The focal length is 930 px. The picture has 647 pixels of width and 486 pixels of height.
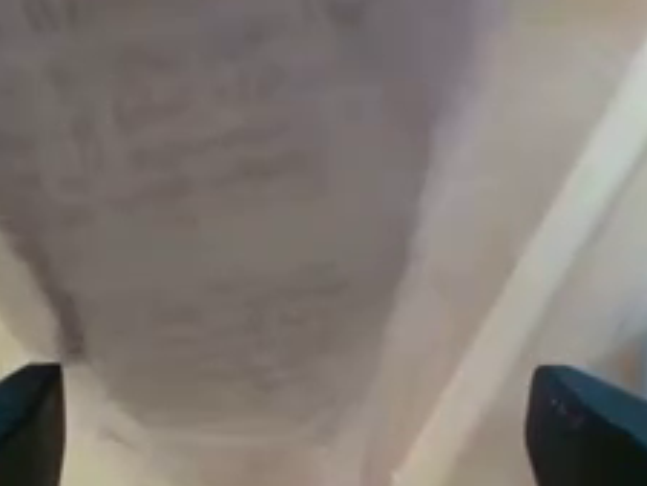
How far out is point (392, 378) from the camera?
0.747 feet

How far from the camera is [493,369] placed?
0.23 m

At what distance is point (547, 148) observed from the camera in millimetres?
253

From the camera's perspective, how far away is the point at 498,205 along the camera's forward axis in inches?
9.68

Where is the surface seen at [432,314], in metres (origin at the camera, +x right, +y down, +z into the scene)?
(0.026, 0.018, 0.234)

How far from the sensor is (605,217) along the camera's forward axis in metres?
0.24

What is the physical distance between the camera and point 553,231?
0.798 feet

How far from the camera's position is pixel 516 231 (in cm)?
24.3

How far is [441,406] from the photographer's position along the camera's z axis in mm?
225

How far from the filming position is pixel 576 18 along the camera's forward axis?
26.9 centimetres
